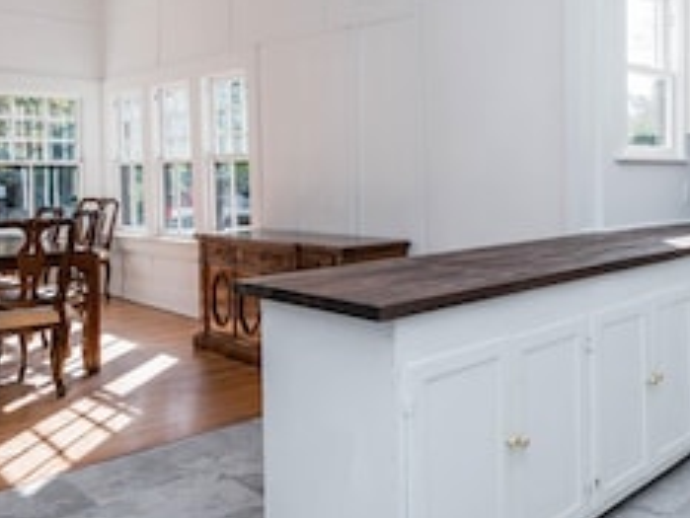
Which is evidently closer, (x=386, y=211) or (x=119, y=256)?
(x=386, y=211)

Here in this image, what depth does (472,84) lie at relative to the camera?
4030 millimetres

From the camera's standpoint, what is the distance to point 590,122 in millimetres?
3377

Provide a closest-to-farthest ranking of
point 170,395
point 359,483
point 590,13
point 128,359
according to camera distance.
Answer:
point 359,483
point 590,13
point 170,395
point 128,359

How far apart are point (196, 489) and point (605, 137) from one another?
2.32 metres

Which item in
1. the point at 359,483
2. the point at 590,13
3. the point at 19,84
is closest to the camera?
the point at 359,483

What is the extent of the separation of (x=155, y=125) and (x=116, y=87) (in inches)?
31.2

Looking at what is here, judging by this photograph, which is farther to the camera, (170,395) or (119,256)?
(119,256)

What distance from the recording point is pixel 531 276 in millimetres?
2096

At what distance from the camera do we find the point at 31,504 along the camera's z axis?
3239mm

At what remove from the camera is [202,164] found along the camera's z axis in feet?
22.4

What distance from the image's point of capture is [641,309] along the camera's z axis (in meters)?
2.60

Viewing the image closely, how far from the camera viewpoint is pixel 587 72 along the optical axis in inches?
133

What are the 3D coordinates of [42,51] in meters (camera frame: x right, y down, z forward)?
(-2.75, -2.04, 7.81)

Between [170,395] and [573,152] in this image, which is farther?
[170,395]

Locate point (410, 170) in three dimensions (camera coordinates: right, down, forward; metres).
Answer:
(0.44, -0.56, 4.54)

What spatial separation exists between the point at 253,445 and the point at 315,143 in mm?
2371

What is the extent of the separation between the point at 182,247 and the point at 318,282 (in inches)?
200

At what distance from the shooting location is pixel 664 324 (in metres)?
2.73

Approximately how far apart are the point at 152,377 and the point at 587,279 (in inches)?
129

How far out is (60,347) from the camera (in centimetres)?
489

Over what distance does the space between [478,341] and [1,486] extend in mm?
2270

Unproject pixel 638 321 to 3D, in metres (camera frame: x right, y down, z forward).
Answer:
(1.09, 0.23, 2.60)
